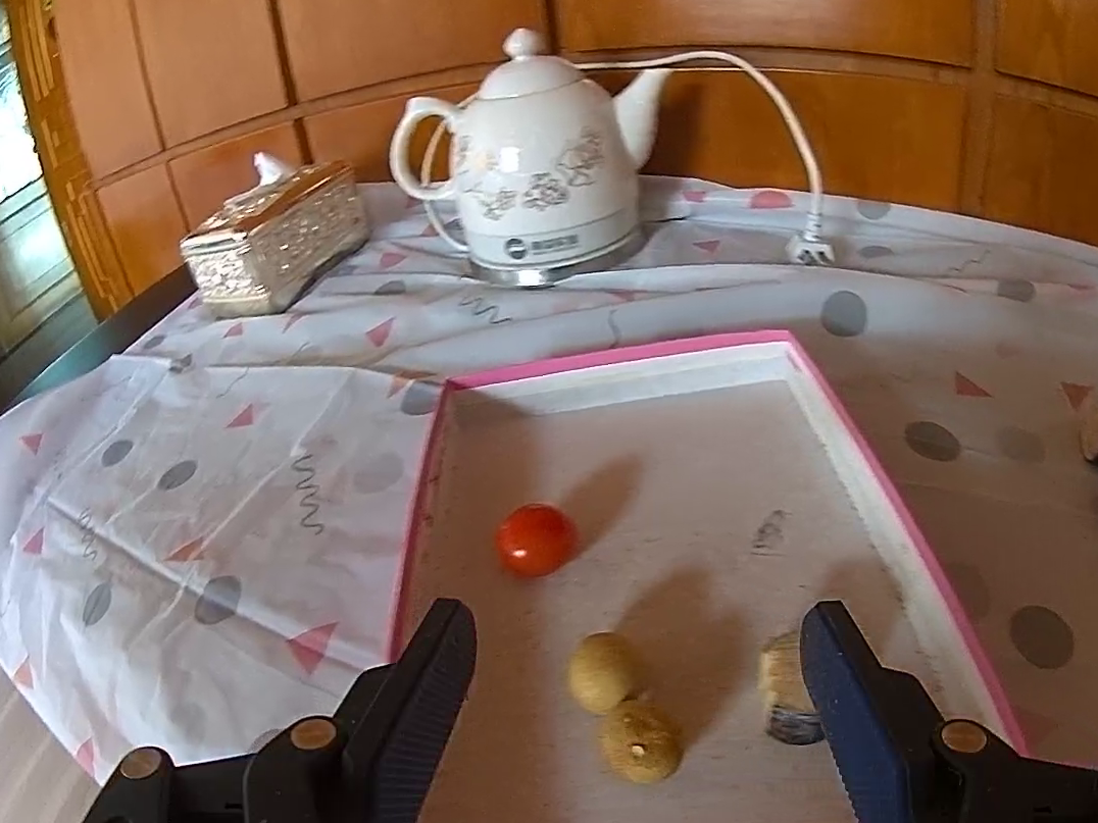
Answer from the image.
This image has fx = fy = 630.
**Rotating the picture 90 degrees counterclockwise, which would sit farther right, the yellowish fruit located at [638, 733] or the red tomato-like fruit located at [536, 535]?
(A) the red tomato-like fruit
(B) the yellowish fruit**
B

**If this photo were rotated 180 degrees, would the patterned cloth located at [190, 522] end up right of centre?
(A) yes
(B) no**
A

